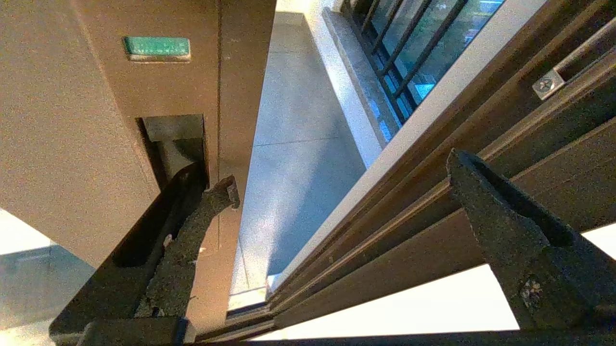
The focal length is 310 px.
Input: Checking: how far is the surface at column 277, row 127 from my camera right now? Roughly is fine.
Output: 148 centimeters.
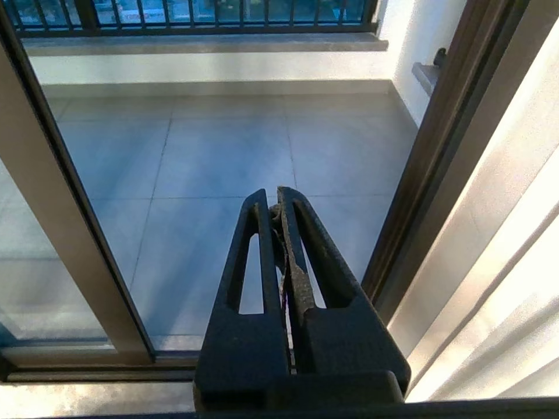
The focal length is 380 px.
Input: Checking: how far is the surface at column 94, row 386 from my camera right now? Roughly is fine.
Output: 106 centimeters.
